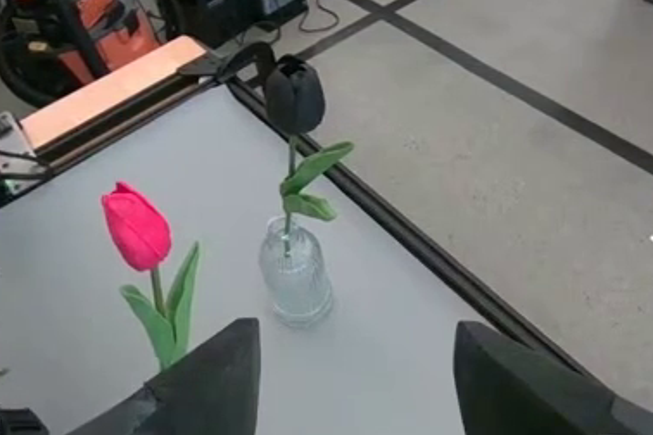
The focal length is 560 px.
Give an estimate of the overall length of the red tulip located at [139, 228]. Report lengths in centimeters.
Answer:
4.3
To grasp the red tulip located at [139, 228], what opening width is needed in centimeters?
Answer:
2.6
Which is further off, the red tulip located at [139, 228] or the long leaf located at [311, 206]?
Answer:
long leaf
